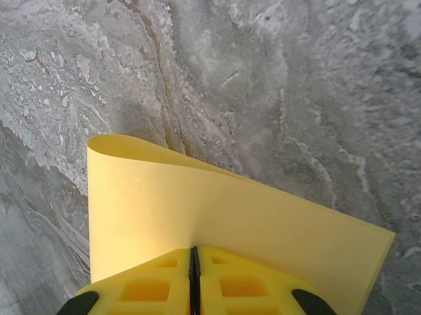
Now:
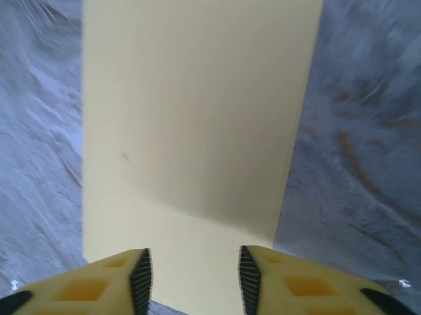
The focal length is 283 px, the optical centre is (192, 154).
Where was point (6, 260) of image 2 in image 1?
out of view
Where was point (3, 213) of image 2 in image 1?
out of view
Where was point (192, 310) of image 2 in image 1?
out of view
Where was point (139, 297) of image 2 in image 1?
on the gripper
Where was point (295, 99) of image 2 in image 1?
out of view
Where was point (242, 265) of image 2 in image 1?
on the gripper
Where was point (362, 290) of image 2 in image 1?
on the gripper
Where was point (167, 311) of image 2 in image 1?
out of view
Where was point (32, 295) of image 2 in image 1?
on the gripper
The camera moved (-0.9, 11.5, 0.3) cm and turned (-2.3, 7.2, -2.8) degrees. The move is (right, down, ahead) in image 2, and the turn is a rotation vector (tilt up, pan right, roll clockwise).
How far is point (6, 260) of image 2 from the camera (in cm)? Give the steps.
In image 1: out of view, so can't triangulate
Depth by eye ≈ 21.3 cm
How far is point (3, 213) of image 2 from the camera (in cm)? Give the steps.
In image 1: out of view, so can't triangulate
Depth by eye ≈ 19.9 cm
